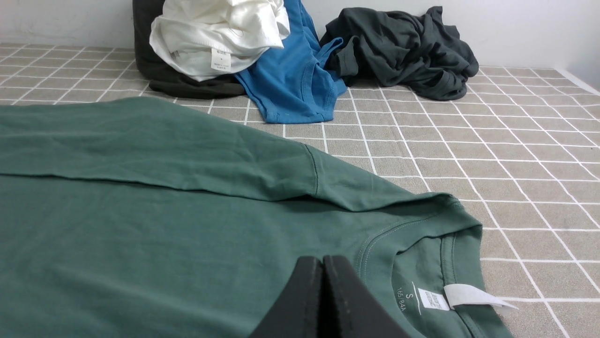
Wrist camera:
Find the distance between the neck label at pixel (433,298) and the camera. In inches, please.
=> 12.2 in
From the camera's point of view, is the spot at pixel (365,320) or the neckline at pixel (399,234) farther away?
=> the neckline at pixel (399,234)
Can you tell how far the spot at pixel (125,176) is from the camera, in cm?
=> 41.2 cm
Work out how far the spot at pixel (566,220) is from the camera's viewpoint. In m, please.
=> 0.399 m
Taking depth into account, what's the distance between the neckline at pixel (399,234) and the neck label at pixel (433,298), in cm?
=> 6.7 cm
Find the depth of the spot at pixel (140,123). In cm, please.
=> 48.2 cm
